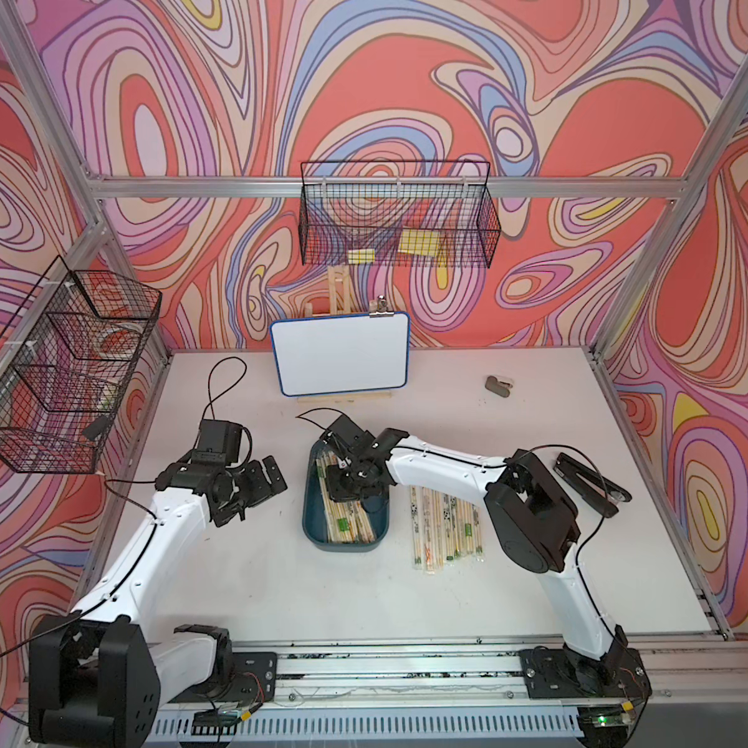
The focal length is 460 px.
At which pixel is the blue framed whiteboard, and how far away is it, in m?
(320, 363), 1.046 m
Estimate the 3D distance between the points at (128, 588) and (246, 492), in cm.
29.0
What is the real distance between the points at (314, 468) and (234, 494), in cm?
29.1
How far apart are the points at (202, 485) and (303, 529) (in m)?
0.315
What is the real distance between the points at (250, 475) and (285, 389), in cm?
34.0
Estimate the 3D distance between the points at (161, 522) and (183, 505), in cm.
3.1
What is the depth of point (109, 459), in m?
1.015
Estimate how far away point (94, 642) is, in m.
0.429
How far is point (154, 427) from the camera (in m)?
1.077
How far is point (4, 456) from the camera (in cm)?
66.6
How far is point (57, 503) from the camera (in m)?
0.847
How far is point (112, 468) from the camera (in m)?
1.026
